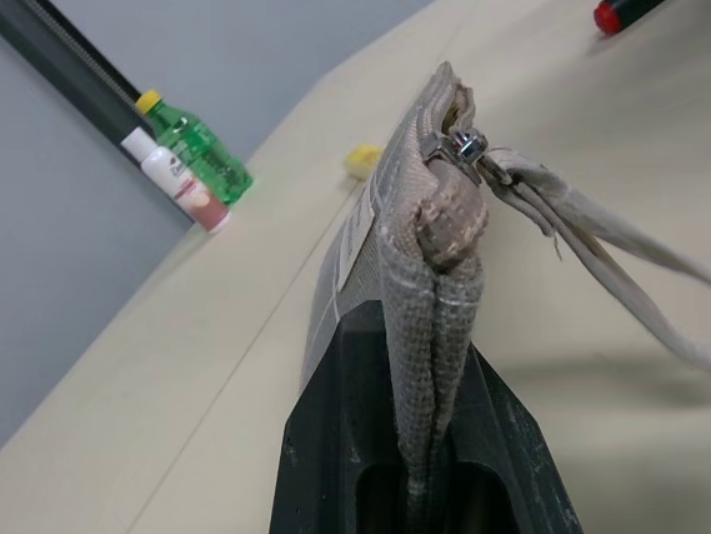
Operator: Need to know the nearer one: pixel column 652, row 483 or the pouch at pixel column 429, row 260. Use a full sentence.
Robot: Comparing pixel column 652, row 483 with the pouch at pixel column 429, row 260, the nearer to the camera is the pouch at pixel column 429, row 260.
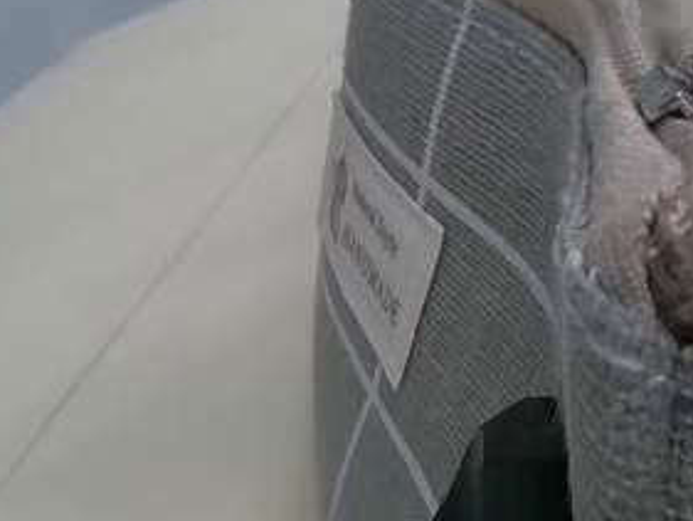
Operator: Need to know the nearer one: pixel column 257, row 161 or the grid pouch at pixel column 457, row 220. Use a full sentence.
Robot: Comparing pixel column 257, row 161 with the grid pouch at pixel column 457, row 220, the nearer to the camera is the grid pouch at pixel column 457, row 220.
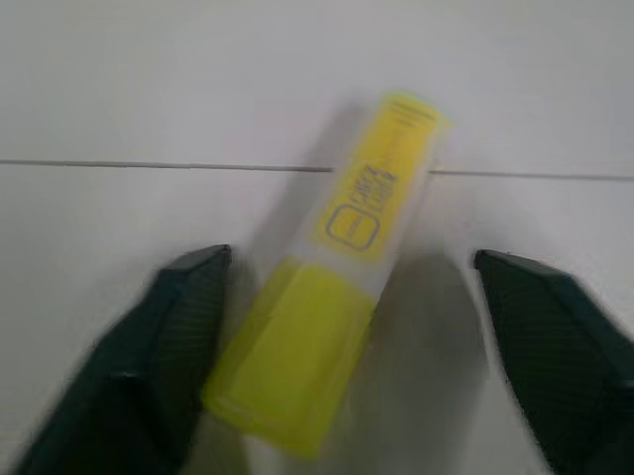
Operator: Need to know the nearer one: pixel column 272, row 434 or pixel column 380, row 303. Use a full sentence.
Robot: Comparing pixel column 272, row 434 with pixel column 380, row 303, the nearer to the camera is pixel column 272, row 434.
